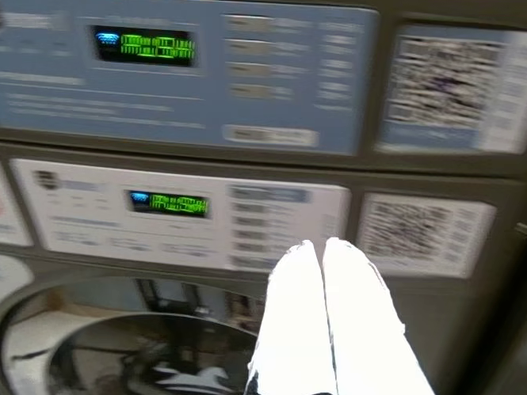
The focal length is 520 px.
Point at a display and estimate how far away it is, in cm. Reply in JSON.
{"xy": [126, 45], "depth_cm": 34.1}
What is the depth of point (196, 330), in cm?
59.0
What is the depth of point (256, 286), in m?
0.503
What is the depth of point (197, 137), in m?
0.384
